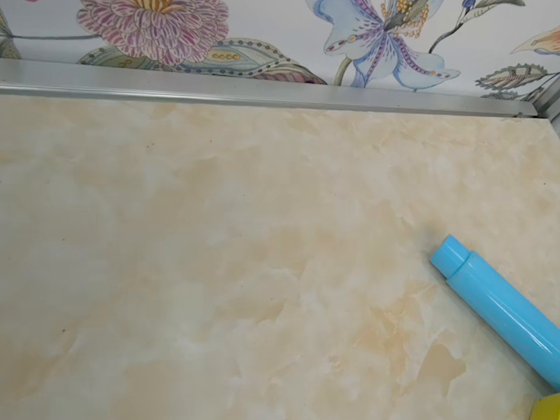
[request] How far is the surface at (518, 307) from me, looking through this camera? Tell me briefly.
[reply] Depth: 25.9 cm.
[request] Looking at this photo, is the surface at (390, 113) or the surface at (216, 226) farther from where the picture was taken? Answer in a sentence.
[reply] It's the surface at (390, 113).
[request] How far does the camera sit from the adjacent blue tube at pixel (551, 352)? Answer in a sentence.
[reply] I'd say 24.8 cm.
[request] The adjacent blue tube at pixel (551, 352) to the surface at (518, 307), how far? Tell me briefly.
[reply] Looks like 3.7 cm.
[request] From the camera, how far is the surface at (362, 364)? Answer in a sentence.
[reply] It's about 24.9 cm away.
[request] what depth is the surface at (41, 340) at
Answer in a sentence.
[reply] That's 22.2 cm.
